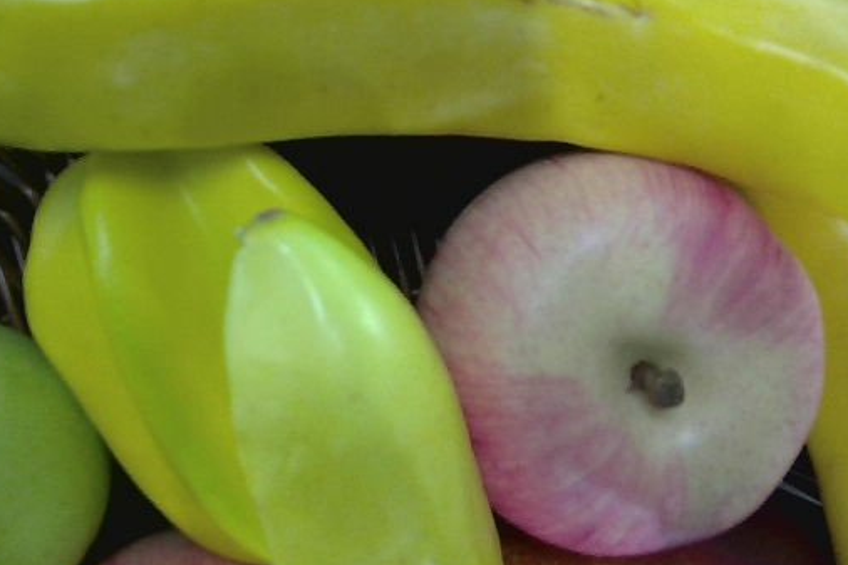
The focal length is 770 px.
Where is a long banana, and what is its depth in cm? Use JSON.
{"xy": [357, 458], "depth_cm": 11.6}
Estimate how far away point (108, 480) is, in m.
0.17
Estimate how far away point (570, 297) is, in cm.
13.6
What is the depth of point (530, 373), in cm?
13.6
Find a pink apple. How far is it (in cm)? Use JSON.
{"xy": [620, 317], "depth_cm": 13.7}
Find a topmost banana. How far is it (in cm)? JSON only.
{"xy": [324, 14], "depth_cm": 11.9}
